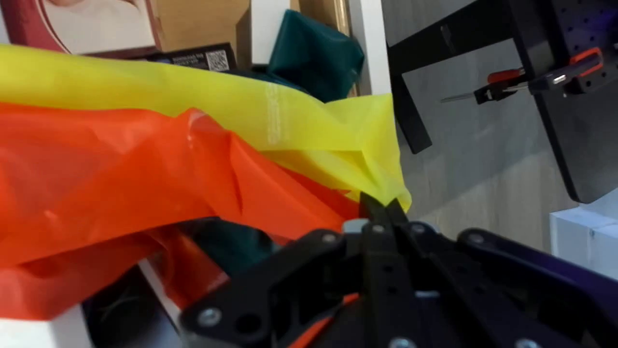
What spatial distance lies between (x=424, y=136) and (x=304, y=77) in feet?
2.926

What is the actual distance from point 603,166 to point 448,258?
0.551m

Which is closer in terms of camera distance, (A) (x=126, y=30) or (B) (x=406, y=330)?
(B) (x=406, y=330)

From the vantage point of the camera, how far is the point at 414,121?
1159 mm

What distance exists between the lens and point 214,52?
0.366 meters

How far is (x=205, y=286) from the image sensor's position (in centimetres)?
34.4

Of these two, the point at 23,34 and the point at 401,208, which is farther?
the point at 23,34

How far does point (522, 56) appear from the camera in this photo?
1.541ft

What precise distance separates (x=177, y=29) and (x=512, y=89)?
44.4 cm

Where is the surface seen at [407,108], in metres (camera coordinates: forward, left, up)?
(1.149, -0.311, 0.213)

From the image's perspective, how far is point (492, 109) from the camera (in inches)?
50.52

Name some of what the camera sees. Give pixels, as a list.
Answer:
- yellow band [217, 101]

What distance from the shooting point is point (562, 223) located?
138.5cm

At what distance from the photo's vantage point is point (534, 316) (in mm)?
104

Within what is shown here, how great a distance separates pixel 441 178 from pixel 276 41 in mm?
1086

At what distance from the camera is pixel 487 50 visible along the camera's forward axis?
123.9cm

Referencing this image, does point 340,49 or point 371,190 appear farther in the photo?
point 340,49

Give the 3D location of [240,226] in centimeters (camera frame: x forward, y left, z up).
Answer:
(35.7, 7.1, -5.2)
